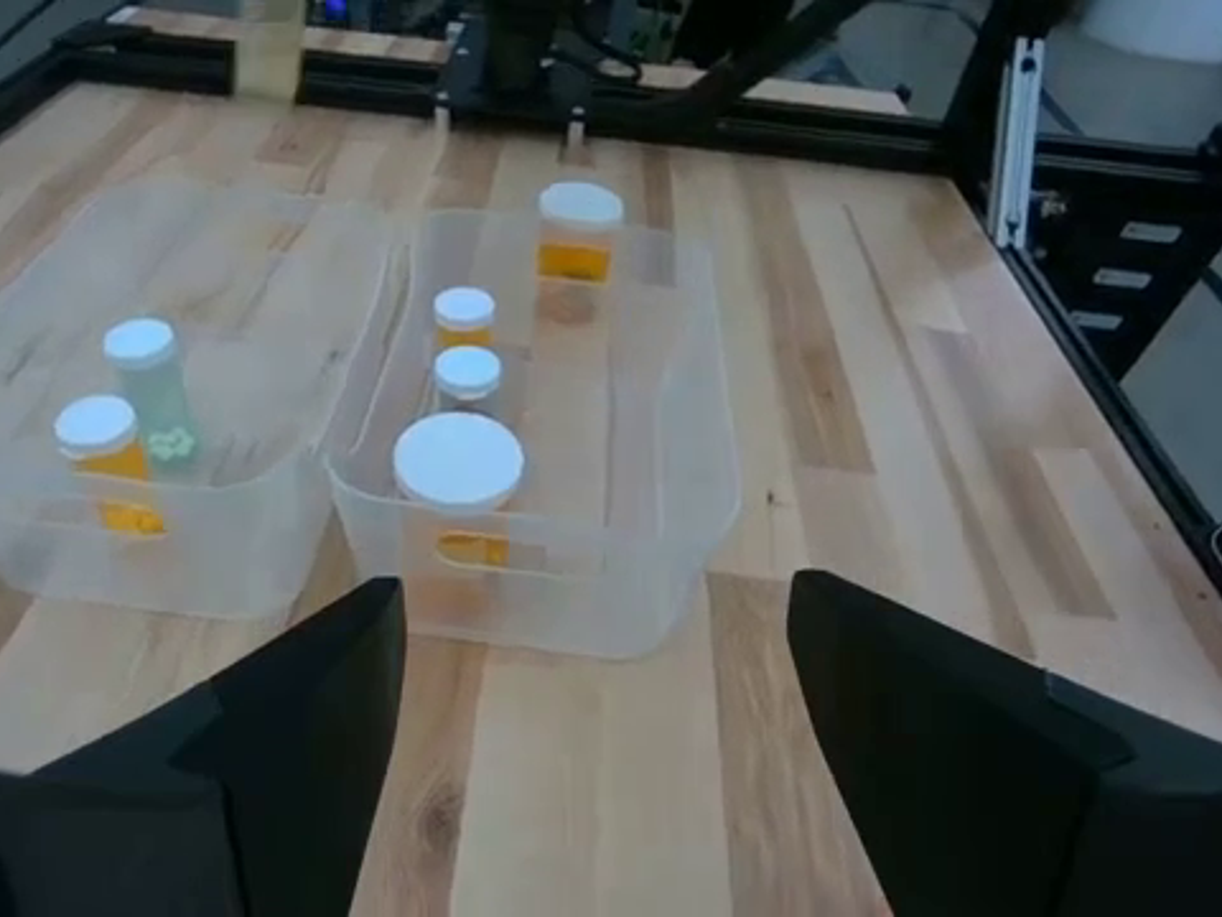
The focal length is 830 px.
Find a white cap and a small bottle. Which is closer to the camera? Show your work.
White cap: at (462, 459), depth ≈ 28.7 cm
Small bottle: at (138, 345), depth ≈ 32.5 cm
Depths: 28.7 < 32.5
Answer: white cap
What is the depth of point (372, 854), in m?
0.258
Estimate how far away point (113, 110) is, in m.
0.638
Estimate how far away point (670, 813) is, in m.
0.274
